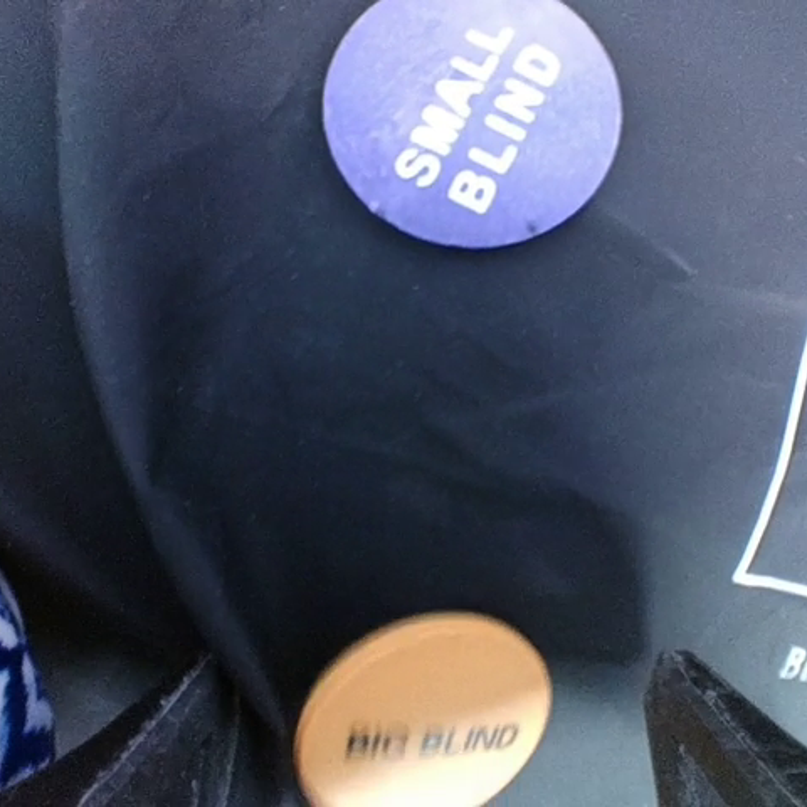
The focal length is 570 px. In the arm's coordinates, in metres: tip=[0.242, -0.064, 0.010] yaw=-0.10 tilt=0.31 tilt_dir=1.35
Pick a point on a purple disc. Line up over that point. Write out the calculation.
Purple disc: pixel (473, 110)
Going straight down, the gripper lands at: (442, 686)
Gap right in the image ≈ 0.005 m
Gap up in the image ≈ 0.097 m
Image right, in the arm's axes = (cos(yaw), sin(yaw)) = (cos(-0.10), sin(-0.10)) = (0.995, -0.100)
Image up, in the arm's axes = (-sin(yaw), cos(yaw)) = (0.100, 0.995)
Move = gap right × image right + gap up × image up = 0.005 × (0.995, -0.100) + 0.097 × (0.100, 0.995) = (0.015, 0.096) m
New position = tip + move = (0.242, -0.064) + (0.015, 0.096) = (0.257, 0.032) m
Length of the move = √(0.015² + 0.096²) = 0.097 m
Lined up to begin with (within 0.02 m)? 0.097 ≥ 0.02, so no
